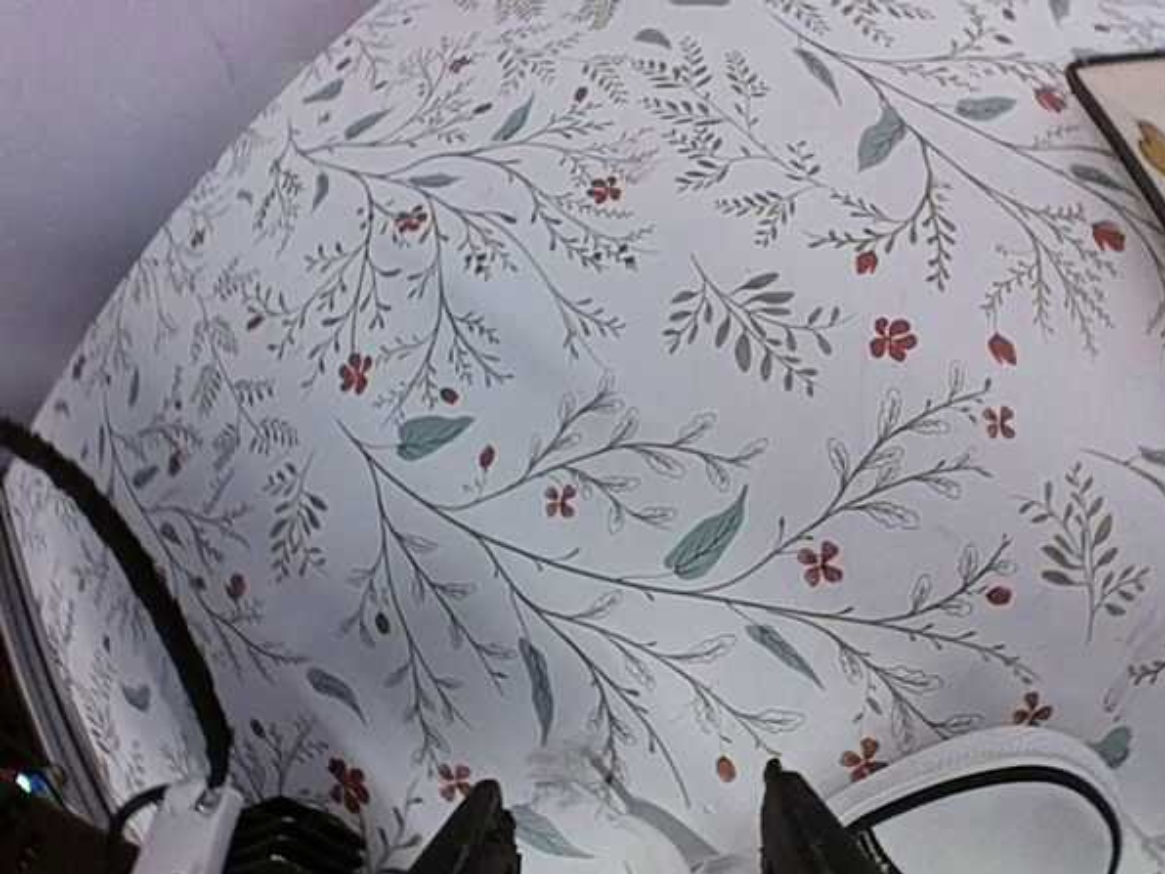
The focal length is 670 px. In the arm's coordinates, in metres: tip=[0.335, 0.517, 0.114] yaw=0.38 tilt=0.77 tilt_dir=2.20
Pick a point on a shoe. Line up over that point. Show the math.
Shoe: at (988, 831)
Spot straight below the gripper: (717, 737)
Gap right in the picture: about 0.075 m
Gap up in the picture: about -0.030 m
Picture right, in the arm's axes = (cos(yaw), sin(yaw)) = (cos(0.38), sin(0.38)) = (0.929, 0.371)
Picture up, in the arm's axes = (-sin(yaw), cos(yaw)) = (-0.371, 0.929)
Move = gap right * picture right + gap up * picture up = 0.075 * (0.929, 0.371) + (-0.030) * (-0.371, 0.929) = (0.081, 0.000) m
Goal = tip + move = (0.335, 0.517) + (0.081, 0.000) = (0.416, 0.517) m
Distance to move = sqrt(0.081^2 + 0.000^2) = 0.081 m
Lined up already (within 0.02 m)? 0.081 >= 0.02, so no
